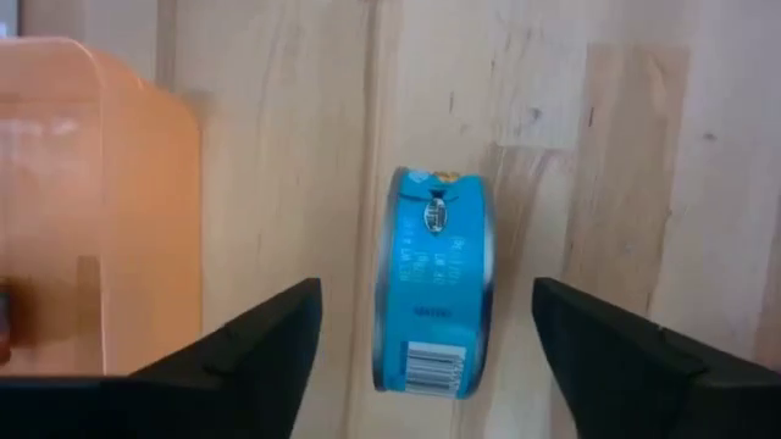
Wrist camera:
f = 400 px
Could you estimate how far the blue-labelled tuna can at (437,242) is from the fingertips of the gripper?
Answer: 1.5 cm from the fingertips.
